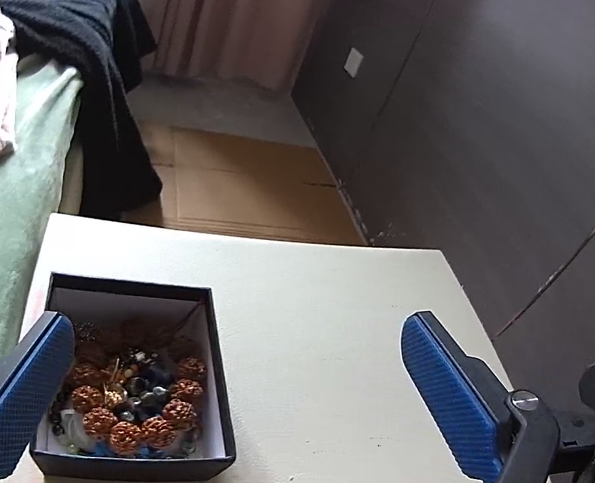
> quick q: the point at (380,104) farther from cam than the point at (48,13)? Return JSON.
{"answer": true}
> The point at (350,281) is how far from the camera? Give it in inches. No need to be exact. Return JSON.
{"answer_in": 16}
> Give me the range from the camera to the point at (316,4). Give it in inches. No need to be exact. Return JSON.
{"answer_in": 57}
